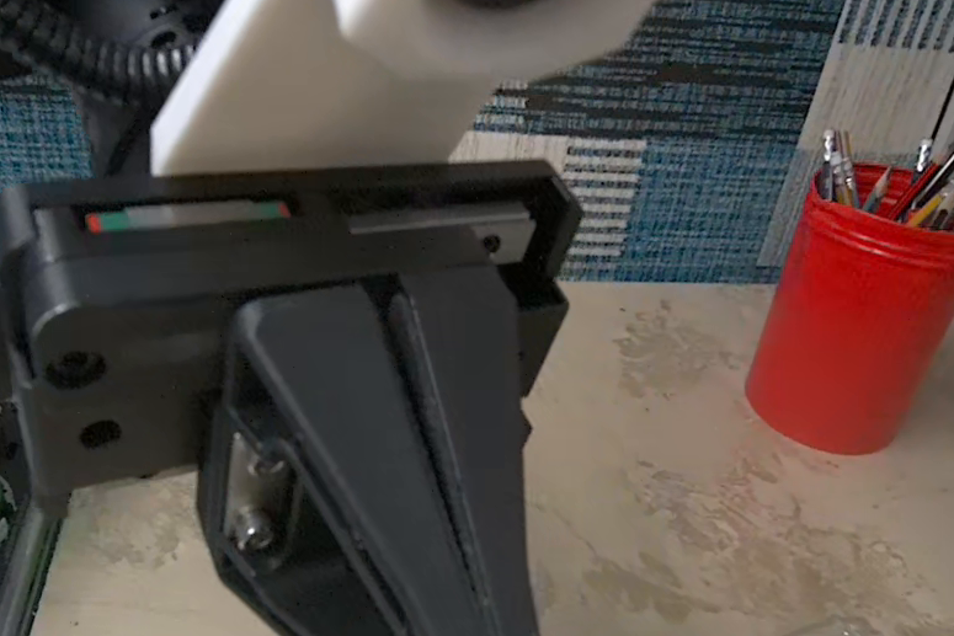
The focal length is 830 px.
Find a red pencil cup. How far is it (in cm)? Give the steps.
Location: (872, 288)
Opposite edges: (822, 449), (897, 224)
Size in the image = sqrt((897 - 822)^2 + (449 - 224)^2) = 237 px
Actual size: about 15.0 cm
Distance = focal length * actual size / size in the image = 830 * 15.0 / 237 = 52.5 cm
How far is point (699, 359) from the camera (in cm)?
65.0
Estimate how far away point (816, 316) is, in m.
0.539
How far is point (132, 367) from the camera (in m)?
0.126
